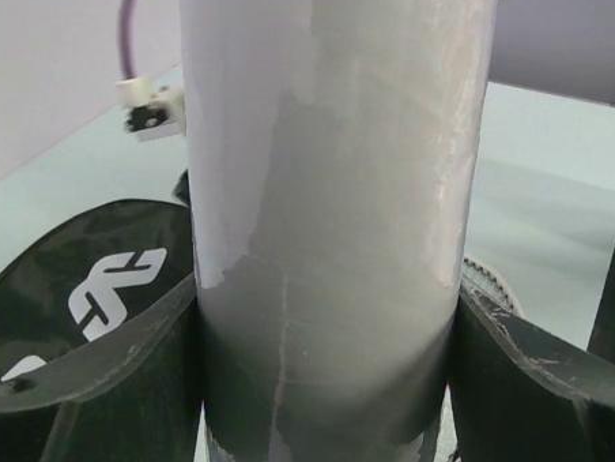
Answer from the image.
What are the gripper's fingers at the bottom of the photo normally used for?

They are used to grasp and hold objects.

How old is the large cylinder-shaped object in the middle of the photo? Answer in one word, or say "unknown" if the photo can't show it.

Unknown

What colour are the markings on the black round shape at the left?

White or light grey

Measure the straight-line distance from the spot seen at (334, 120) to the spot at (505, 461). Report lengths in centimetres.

5.8 cm

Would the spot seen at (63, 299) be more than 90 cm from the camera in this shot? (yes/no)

no

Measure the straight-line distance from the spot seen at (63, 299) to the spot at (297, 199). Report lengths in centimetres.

49.9 cm

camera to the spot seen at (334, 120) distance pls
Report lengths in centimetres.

8.1 cm

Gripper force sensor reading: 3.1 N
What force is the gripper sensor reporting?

3.1 N

